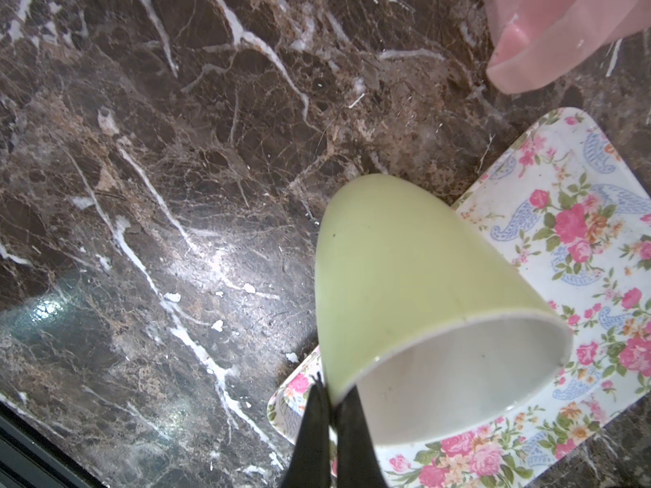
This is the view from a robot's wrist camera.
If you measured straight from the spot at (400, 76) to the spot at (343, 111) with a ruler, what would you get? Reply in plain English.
Roughly 0.041 m in a straight line.

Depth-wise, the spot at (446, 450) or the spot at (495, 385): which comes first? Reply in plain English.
The spot at (495, 385) is nearer.

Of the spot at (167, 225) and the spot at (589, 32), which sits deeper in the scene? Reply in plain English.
The spot at (167, 225).

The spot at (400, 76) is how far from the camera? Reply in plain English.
About 0.173 m from the camera.

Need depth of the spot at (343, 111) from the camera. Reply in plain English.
About 0.178 m from the camera.

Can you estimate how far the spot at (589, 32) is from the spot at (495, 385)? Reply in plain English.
The distance is about 0.120 m.

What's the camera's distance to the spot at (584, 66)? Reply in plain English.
It's roughly 0.169 m from the lens.

